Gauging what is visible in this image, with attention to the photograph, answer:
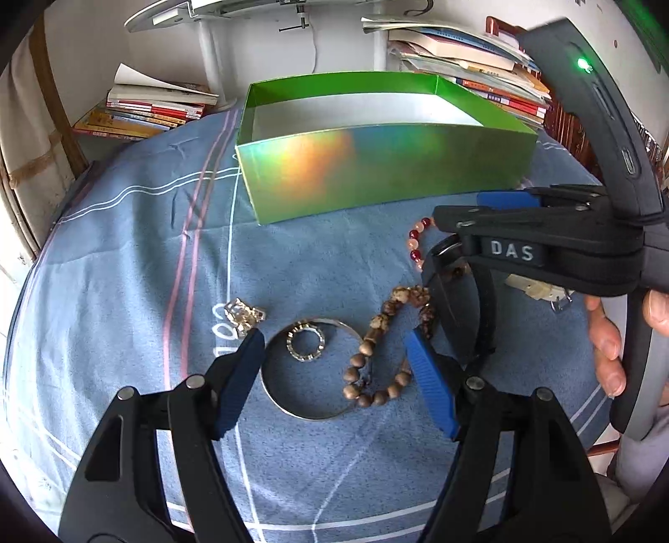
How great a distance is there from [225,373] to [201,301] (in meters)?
0.097

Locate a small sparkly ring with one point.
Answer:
(305,344)

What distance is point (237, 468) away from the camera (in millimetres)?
97

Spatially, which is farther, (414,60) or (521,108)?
(521,108)

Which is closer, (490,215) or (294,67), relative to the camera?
(490,215)

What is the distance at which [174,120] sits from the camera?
1.139 ft

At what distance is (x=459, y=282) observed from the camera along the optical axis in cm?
16.3

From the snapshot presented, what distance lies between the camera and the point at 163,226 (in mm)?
208

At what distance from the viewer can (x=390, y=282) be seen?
0.165 m

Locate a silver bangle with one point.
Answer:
(312, 407)

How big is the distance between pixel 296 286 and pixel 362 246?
0.182ft

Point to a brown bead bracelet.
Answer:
[377, 358]

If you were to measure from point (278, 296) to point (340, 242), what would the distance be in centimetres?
6.0

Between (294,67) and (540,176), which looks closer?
(540,176)

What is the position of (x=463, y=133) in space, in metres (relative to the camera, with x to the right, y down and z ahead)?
(0.099, -0.101, 0.161)

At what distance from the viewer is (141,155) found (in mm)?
321

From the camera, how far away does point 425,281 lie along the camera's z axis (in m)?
0.151

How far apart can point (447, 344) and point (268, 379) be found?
10.5 centimetres

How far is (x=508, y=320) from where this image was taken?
14.2 cm

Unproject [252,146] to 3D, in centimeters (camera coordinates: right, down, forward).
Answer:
(-5.0, -7.4, 14.2)

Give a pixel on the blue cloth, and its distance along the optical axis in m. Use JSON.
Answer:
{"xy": [125, 251], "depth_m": 0.188}
